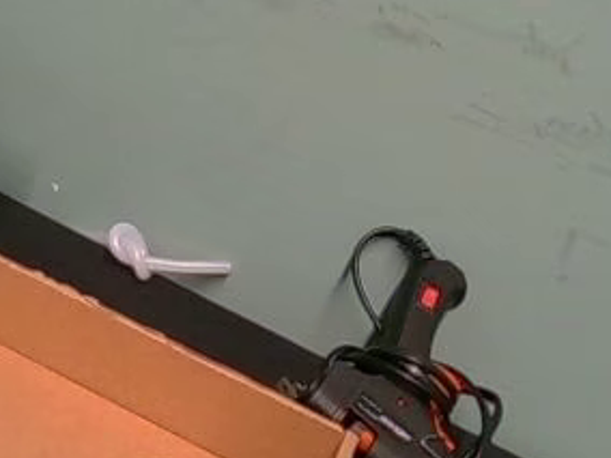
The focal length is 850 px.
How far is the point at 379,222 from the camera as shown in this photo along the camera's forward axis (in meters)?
0.415

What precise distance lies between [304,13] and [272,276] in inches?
5.33

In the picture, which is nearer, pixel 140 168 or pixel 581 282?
pixel 581 282

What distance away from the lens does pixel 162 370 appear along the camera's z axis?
13.43 inches

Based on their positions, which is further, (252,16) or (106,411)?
(252,16)

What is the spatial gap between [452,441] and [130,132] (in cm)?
22.4

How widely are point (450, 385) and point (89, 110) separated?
0.759ft

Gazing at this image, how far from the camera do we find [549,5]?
1.178ft

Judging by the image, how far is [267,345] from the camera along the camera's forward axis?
1.409 ft

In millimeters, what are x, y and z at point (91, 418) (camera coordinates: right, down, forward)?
(-86, 76, 341)

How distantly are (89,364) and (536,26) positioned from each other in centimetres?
23.7

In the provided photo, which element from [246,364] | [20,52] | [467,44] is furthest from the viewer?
[20,52]

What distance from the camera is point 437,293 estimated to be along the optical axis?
38.2 centimetres

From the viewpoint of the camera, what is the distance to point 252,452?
341 millimetres

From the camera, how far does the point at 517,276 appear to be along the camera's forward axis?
0.403m

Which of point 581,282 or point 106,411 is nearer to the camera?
point 106,411

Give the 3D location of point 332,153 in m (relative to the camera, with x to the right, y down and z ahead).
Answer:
(0.013, -0.036, 0.410)

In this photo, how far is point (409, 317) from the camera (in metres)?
0.371

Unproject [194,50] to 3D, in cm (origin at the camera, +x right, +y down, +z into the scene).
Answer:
(-5.4, -8.7, 41.4)

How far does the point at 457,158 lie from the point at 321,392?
0.418 feet

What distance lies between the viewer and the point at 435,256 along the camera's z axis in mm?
406

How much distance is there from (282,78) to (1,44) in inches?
6.17

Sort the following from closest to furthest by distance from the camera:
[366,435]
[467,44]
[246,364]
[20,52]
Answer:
[366,435] → [467,44] → [246,364] → [20,52]
